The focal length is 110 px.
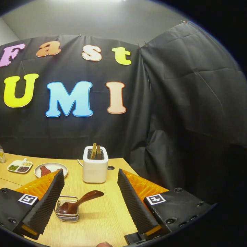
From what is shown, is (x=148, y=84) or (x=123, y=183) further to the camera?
(x=148, y=84)

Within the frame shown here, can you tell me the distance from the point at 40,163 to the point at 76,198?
16.58 inches

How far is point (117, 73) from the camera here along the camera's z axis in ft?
2.959

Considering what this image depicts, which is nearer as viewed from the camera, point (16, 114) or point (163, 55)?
point (16, 114)

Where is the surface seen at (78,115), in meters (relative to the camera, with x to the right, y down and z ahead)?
(-0.327, -0.069, 0.756)

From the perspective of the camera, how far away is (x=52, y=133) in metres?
0.681

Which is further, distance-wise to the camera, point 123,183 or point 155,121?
point 155,121

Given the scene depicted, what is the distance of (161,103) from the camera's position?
922 mm

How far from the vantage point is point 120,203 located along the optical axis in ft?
1.102

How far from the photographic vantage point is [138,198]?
74mm

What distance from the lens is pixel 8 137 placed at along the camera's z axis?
500mm

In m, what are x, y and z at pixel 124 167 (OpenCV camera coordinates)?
(0.021, 0.325, 0.665)

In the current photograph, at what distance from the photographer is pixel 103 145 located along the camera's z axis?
86.1 cm

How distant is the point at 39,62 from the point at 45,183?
1.010m

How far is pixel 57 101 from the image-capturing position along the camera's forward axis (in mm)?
675

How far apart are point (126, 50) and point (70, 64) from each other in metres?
0.654

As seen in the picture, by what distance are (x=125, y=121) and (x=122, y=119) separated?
3.3cm
